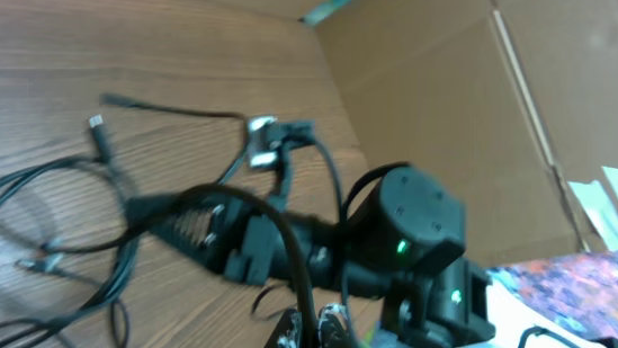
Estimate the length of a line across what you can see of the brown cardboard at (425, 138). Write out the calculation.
Physical span: about 41.1 cm
Edge pixels: (368, 160), (521, 104)
Span in pixels = sqrt((521 - 368)^2 + (160 - 104)^2) = 163 px
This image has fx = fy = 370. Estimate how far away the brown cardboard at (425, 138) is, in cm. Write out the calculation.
Distance = focal length * physical span / span in pixels = 370 * 41.1 / 163 = 93.3 cm
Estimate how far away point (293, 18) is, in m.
0.999
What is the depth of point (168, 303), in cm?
51.5
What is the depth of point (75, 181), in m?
0.466
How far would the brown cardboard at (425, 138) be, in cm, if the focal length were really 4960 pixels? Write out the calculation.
Distance = focal length * physical span / span in pixels = 4960 * 41.1 / 163 = 1250.7 cm
